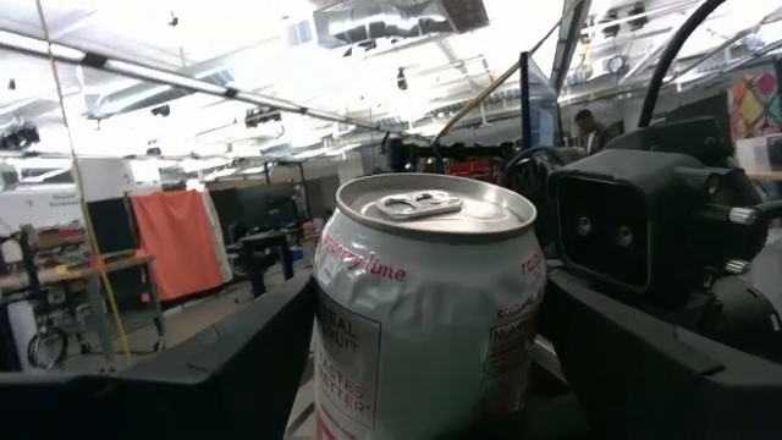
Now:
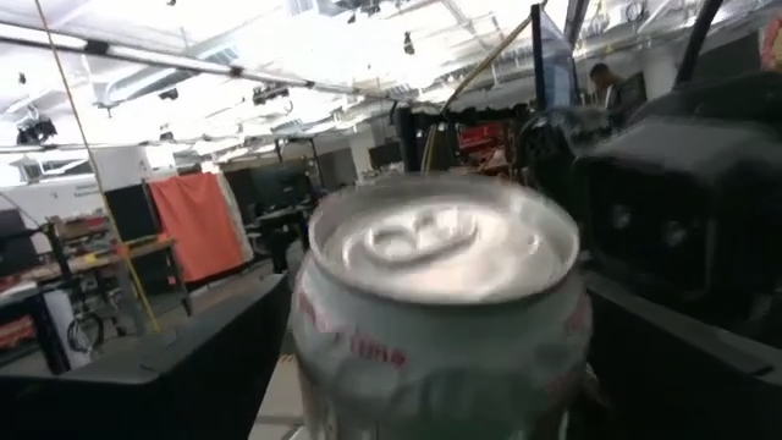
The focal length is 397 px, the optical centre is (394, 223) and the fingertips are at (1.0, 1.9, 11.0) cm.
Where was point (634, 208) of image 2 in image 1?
[594, 217]
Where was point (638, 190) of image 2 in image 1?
[597, 201]
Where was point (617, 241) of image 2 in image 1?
[580, 247]
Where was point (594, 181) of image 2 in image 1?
[562, 195]
